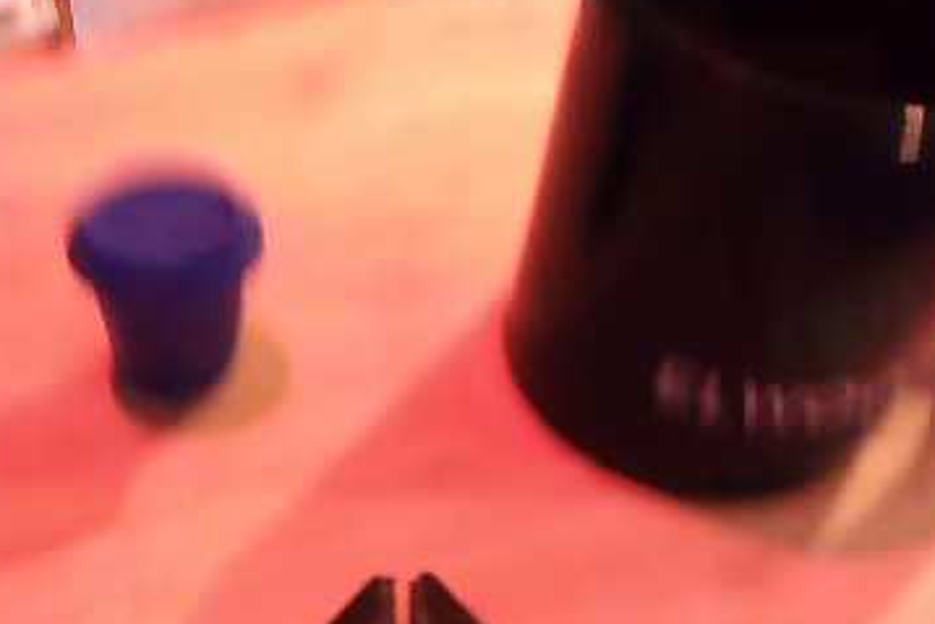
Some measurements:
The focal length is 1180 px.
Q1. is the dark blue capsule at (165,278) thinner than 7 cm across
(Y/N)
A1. Y

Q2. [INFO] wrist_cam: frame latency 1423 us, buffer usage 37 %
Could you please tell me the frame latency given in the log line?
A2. 1423 us

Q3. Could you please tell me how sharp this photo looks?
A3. Quite blurry and soft

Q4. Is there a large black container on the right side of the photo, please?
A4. Yes, there is a large black container on the right.

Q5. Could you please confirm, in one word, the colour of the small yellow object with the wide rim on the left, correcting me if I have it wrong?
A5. Blue

